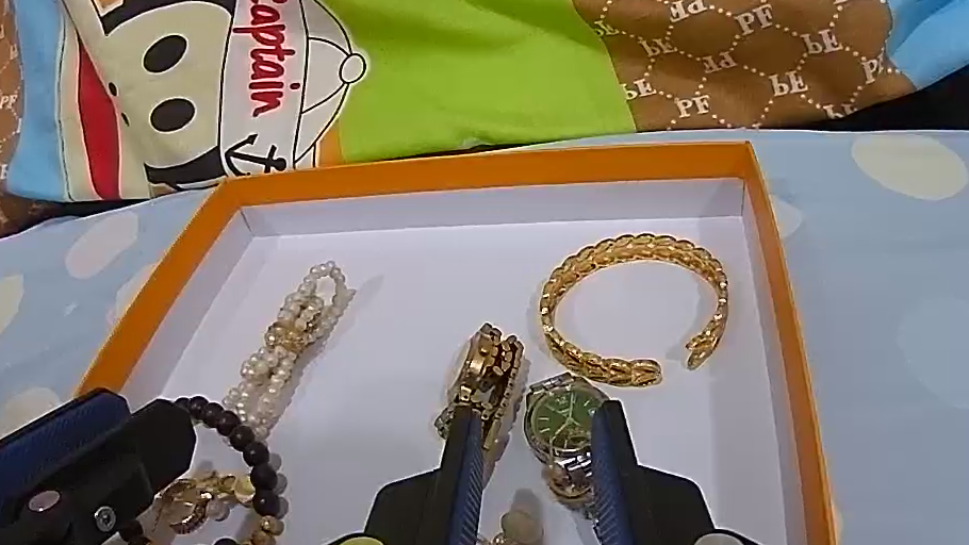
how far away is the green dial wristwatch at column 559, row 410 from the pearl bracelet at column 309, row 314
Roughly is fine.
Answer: 93 mm
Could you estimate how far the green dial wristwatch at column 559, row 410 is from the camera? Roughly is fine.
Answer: 174 mm
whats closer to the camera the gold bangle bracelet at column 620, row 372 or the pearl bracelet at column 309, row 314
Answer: the gold bangle bracelet
